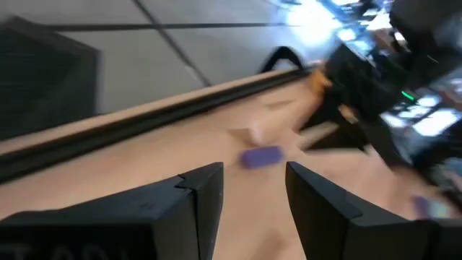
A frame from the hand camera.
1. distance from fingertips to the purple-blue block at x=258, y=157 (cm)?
25.2 cm
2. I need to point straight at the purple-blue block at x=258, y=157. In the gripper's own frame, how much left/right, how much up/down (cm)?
2.8 cm right, 10.4 cm down
